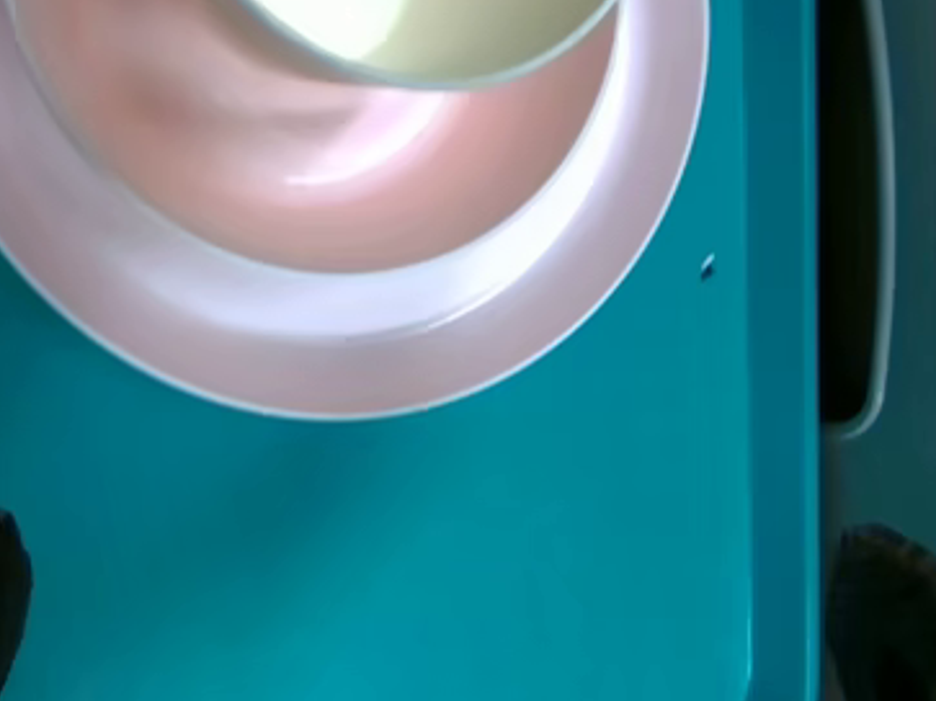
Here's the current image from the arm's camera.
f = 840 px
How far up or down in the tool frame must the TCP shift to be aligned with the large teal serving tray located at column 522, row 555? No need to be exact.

Down by 11 centimeters.

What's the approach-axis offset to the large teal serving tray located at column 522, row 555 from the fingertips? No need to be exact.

11 centimeters.

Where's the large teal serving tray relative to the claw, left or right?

Right.

